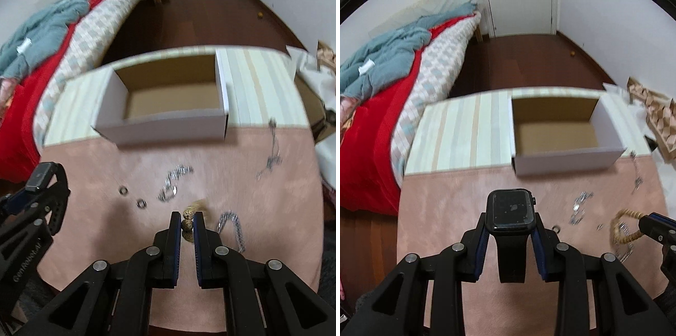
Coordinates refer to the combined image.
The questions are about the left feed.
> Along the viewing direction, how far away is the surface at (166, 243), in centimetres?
8
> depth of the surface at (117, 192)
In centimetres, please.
27
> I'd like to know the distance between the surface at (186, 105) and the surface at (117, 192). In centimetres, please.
18
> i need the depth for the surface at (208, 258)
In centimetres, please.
7
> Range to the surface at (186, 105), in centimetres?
27
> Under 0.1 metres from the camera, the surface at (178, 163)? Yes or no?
No
